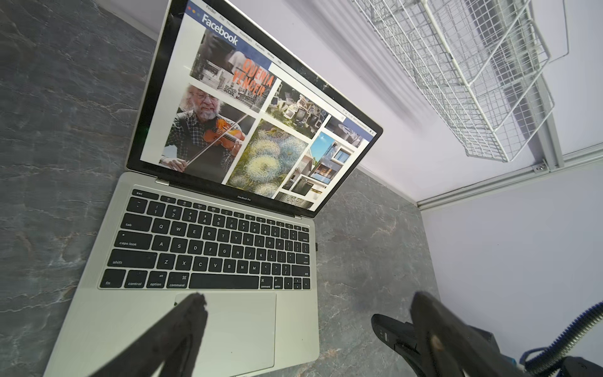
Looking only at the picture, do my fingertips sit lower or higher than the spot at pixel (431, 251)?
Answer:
lower
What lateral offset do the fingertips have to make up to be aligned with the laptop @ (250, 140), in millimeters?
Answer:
71 millimeters to the left
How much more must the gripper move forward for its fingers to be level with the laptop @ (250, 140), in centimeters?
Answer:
21 centimeters
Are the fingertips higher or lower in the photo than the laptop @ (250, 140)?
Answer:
lower
